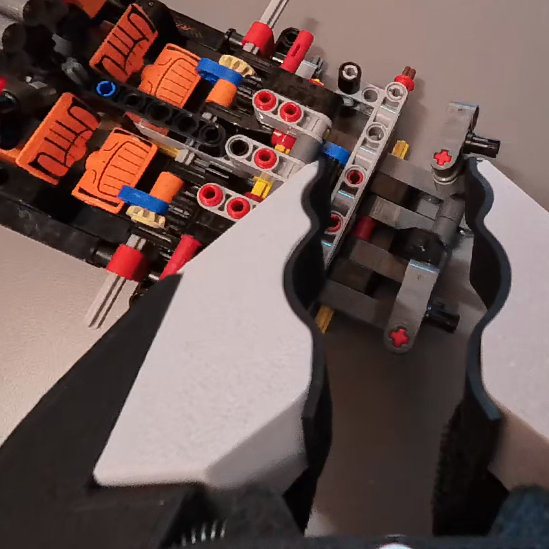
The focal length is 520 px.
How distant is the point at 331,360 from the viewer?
6.83 inches

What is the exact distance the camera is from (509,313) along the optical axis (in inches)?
3.09

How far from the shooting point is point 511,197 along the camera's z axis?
104mm

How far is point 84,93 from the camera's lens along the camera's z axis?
0.159m

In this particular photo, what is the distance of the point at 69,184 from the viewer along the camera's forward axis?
17.1cm

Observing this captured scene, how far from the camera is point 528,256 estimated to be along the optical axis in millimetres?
88

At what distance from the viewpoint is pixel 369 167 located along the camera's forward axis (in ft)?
0.500

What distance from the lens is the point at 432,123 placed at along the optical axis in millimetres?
179

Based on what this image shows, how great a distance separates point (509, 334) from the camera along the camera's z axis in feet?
0.247
